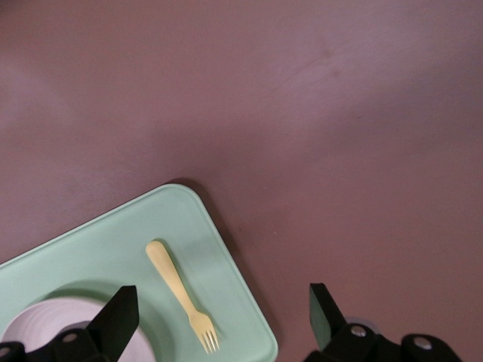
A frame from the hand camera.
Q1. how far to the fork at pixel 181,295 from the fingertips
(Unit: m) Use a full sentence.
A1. Right now, the fork at pixel 181,295 is 0.220m from the gripper tips.

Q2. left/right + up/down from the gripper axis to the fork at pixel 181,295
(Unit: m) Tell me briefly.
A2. Go 0.063m left and 0.101m down.

